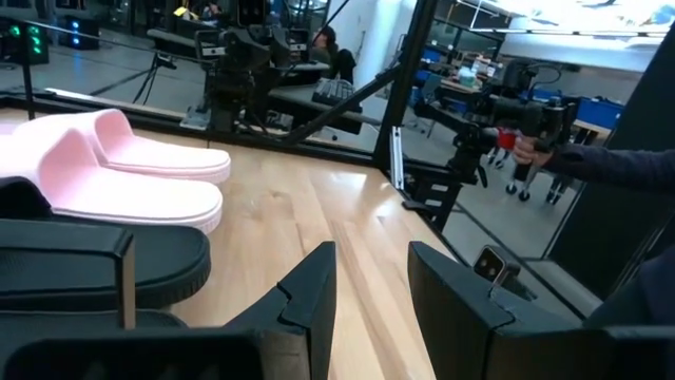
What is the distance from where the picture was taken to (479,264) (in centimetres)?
44.4

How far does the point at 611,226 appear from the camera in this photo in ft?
5.770

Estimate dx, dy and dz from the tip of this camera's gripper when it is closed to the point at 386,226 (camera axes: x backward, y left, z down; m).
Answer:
(-0.415, -0.060, 0.031)

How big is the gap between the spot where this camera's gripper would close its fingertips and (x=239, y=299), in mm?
244

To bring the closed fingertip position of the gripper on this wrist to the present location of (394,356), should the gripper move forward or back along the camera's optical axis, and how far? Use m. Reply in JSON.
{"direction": "forward", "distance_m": 0.185}

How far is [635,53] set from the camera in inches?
128.70

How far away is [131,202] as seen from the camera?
0.966 ft

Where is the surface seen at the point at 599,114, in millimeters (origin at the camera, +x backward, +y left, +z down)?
(-2428, -1863, -571)

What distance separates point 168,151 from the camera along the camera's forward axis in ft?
1.351

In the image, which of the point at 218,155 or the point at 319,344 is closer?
the point at 319,344

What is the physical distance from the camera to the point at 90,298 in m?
0.196

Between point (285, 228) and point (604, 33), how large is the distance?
4381mm

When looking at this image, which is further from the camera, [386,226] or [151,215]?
[386,226]

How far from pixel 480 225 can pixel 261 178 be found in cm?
206.1

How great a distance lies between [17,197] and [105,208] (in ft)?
0.183

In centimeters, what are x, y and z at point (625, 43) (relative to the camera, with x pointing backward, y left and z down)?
(-331.2, -279.9, -147.1)

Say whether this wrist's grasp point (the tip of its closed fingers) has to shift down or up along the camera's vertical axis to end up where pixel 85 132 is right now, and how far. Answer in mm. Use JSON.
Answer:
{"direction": "up", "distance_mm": 80}

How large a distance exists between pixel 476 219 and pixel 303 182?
206.0 centimetres

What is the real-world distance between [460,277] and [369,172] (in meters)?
0.668

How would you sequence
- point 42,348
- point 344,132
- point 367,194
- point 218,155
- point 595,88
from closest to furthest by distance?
point 42,348 → point 218,155 → point 367,194 → point 344,132 → point 595,88

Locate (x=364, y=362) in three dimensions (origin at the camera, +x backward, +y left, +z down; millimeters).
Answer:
(-282, -20, 140)

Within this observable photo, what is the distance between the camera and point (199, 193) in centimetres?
32.9

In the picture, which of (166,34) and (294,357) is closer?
(294,357)

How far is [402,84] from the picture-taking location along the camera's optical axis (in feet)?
2.324

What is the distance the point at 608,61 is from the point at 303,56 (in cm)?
412.5

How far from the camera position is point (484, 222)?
2371mm

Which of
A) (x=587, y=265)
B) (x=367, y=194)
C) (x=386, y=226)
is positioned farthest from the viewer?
(x=587, y=265)
